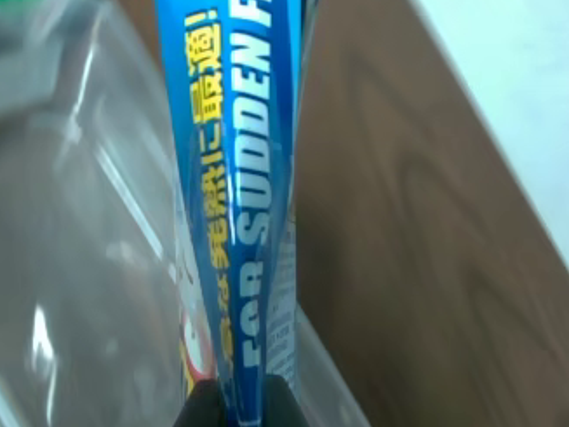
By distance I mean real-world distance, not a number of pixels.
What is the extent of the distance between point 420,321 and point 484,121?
0.197 metres

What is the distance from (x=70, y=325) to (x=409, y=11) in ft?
1.271

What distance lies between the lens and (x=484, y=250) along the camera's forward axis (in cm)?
46.7

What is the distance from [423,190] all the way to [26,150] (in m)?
0.294

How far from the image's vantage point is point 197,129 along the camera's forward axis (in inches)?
3.19

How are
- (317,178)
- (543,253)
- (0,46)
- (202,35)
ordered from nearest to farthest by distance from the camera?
(202,35)
(0,46)
(317,178)
(543,253)

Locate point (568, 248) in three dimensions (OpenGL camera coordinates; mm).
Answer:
(237, -29, -491)

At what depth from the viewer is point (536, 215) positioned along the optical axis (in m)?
0.506

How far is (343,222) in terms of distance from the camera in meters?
0.413

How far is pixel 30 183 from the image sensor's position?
1.046 feet

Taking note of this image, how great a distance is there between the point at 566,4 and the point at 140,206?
333mm

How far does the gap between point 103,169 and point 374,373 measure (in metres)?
0.225

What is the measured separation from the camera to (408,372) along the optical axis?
0.403 meters

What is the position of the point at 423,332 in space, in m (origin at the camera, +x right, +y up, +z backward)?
(0.100, -0.086, -0.418)

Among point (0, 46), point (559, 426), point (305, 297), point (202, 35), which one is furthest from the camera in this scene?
point (559, 426)

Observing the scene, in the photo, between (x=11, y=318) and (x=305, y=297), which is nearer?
(x=11, y=318)

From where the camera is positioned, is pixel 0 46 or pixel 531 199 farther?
pixel 531 199

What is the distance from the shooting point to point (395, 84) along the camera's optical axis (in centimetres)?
47.4

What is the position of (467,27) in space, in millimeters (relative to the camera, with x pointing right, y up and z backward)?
(153, 156, -486)

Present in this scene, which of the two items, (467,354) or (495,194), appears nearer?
(467,354)

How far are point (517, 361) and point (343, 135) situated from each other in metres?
0.222

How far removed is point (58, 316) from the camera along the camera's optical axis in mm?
306

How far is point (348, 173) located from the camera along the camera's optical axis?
427mm
